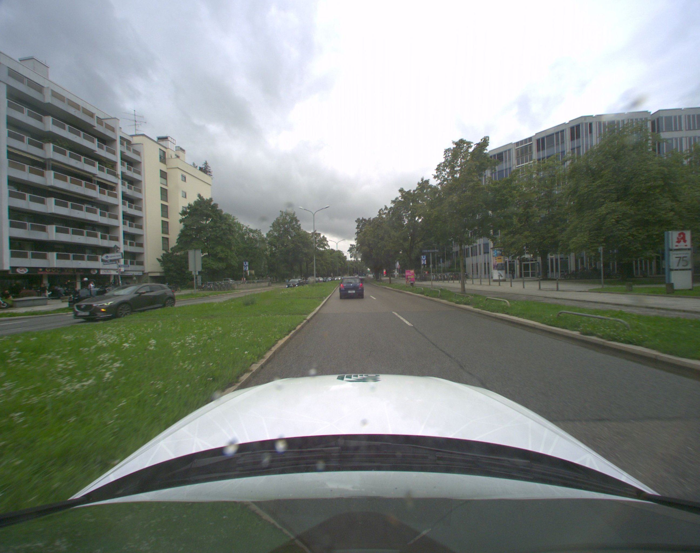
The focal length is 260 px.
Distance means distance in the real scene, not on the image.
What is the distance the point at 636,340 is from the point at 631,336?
127 millimetres

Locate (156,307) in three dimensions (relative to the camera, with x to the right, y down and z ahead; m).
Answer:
(-10.12, 1.63, 13.33)

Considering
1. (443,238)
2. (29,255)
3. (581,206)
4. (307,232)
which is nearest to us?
(443,238)

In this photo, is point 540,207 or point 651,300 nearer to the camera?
point 651,300

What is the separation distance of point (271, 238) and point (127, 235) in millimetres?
24848

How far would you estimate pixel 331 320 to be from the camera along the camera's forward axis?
918cm

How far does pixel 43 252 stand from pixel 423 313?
4039 centimetres

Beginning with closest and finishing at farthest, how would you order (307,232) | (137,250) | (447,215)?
(447,215)
(137,250)
(307,232)

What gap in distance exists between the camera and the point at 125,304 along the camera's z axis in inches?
466

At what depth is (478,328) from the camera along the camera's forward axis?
7.49 metres

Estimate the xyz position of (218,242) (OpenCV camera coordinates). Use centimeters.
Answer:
(-2411, -575, 4634)

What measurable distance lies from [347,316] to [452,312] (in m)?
4.24

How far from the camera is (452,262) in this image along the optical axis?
58656 mm

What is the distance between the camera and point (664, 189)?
760 inches

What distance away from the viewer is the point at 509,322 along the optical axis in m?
8.41

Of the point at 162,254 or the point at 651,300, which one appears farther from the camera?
the point at 162,254

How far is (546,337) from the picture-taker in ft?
20.3

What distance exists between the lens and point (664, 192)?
19248 mm

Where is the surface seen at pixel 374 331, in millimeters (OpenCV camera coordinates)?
(539, 1518, 7171)

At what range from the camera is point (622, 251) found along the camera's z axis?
21165mm

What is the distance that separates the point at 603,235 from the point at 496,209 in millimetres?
13962

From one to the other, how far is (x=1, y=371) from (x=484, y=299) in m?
14.5

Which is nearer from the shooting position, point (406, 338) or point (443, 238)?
point (406, 338)
